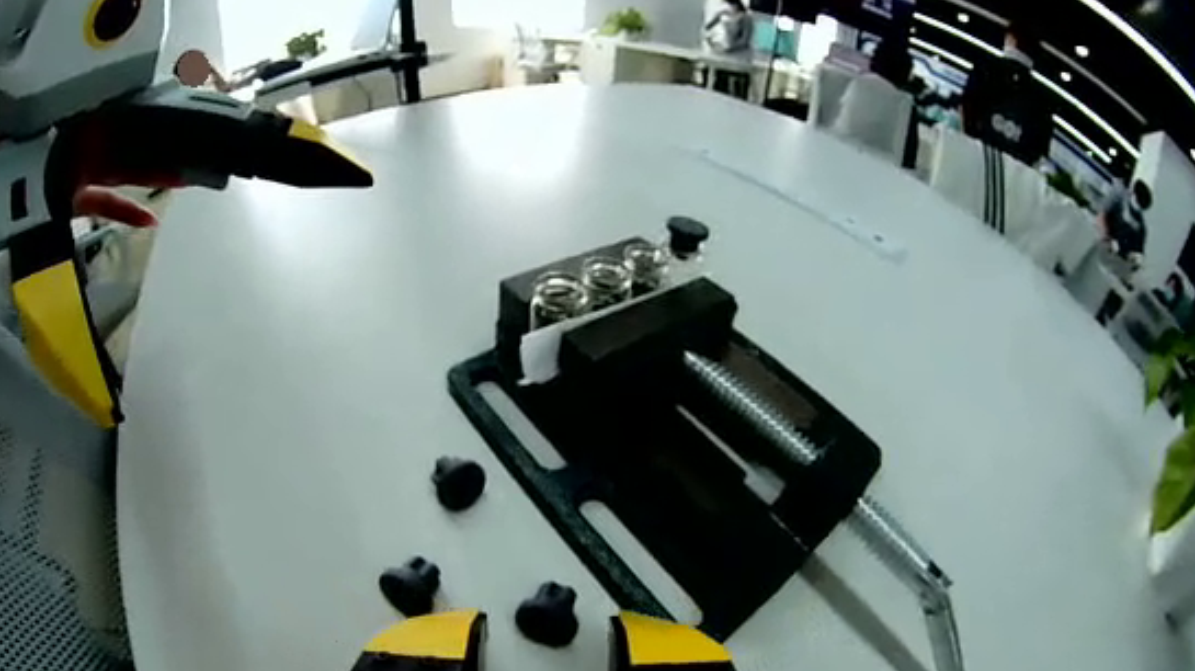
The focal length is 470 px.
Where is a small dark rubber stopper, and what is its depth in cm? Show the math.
Pixel: (457, 476)
Edges: (453, 510), (462, 458)
Span in pixels = √((462 - 453)² + (510 - 458)²) = 53 px
Physical span ≈ 1.9 cm
Distance from the camera = focal length · physical span / span in pixels = 470 · 1.9 / 53 = 16.8 cm
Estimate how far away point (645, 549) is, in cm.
14.8
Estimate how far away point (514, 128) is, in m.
0.520
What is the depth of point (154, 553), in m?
0.135
